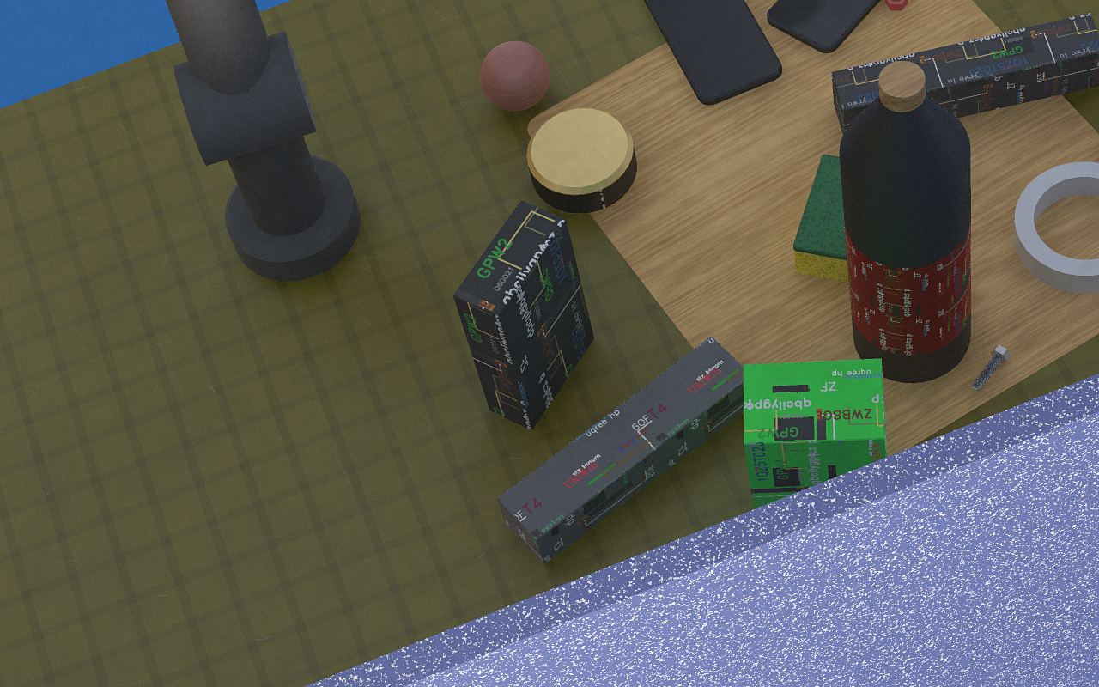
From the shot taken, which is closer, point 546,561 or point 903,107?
point 903,107

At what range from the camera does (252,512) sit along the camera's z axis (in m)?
1.905

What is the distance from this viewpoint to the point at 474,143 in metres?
2.059

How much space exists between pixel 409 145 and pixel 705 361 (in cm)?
34.9

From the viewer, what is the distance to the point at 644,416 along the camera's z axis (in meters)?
1.855

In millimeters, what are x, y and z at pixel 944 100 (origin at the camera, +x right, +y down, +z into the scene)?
(308, -190, 1981)

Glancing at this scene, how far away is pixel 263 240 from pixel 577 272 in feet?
0.917

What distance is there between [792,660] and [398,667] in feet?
0.797

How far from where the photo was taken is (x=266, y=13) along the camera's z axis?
216.4 centimetres

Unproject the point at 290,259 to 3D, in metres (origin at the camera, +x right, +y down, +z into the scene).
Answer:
(-0.203, -0.066, 1.984)

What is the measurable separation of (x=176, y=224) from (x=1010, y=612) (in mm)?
880

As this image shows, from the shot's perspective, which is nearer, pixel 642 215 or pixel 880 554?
pixel 880 554

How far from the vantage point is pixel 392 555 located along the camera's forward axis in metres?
1.868

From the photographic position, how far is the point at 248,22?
72.05 inches

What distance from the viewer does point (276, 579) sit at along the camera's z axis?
1871mm

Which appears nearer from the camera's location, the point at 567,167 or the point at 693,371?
the point at 693,371

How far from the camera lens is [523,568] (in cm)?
184.7

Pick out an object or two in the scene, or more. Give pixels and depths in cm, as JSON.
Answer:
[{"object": "ball", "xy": [514, 75], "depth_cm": 202.5}]
